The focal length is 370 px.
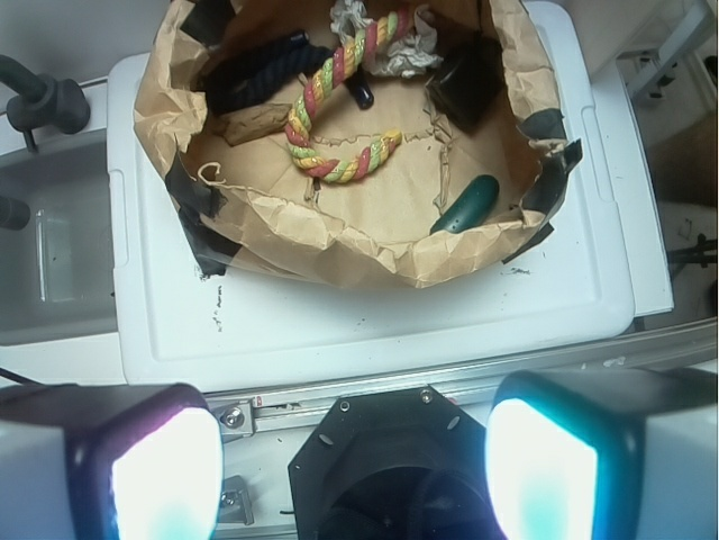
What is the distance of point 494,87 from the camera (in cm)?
27.2

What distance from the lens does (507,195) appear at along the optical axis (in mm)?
273

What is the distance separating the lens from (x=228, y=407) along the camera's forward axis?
29.0 cm

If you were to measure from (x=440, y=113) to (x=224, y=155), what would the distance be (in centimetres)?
17.6

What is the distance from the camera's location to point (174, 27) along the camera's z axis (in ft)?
0.667

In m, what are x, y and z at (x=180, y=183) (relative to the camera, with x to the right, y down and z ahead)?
(-0.085, -0.048, 0.192)

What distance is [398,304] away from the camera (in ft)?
0.954

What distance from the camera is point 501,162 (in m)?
0.275

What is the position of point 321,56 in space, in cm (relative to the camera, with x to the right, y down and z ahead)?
(-1.5, -17.0, 28.2)

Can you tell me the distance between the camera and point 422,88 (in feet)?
0.973

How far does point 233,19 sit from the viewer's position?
0.804 feet

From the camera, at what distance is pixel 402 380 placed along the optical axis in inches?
11.32

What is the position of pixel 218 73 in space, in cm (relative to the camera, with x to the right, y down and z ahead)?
(-9.6, -15.6, 28.0)
